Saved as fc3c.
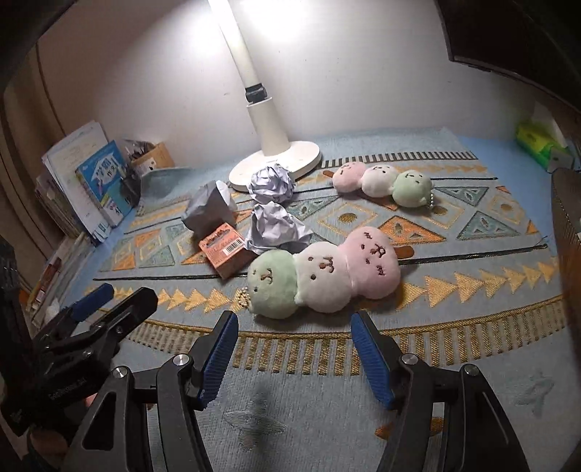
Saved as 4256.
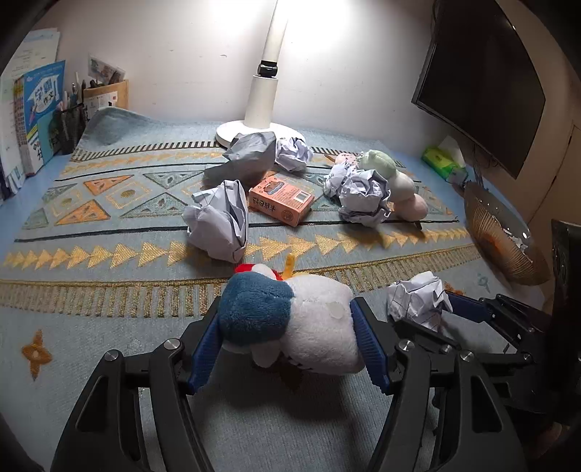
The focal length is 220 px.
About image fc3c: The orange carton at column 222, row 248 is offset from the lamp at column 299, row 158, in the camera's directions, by 7.9 cm left, 14.3 cm down and 10.7 cm back.
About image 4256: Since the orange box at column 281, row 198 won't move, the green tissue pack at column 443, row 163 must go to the left in the image to meet it.
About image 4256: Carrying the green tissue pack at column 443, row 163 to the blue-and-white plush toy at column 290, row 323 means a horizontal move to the left in the frame.
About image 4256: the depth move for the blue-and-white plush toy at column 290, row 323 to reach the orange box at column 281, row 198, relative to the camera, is farther
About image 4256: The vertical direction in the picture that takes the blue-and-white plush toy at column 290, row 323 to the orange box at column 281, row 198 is up.
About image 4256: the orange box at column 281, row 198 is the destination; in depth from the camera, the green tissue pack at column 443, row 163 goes closer
